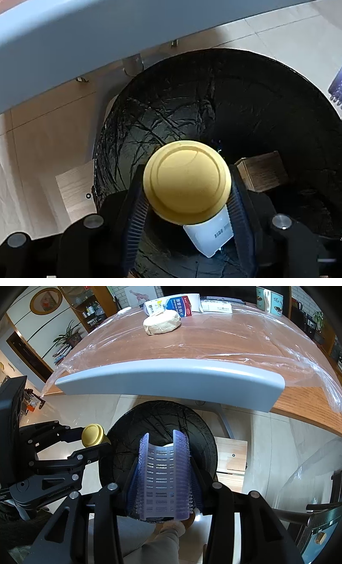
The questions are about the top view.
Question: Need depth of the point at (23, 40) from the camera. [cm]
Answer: 6.9 cm

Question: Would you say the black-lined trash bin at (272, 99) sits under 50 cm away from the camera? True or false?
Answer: true

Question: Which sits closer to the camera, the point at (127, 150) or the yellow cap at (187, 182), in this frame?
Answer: the yellow cap at (187, 182)

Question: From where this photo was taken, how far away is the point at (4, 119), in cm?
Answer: 90.9 cm

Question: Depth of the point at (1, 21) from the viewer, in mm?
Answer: 64 mm

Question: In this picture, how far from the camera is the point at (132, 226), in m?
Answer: 0.084 m

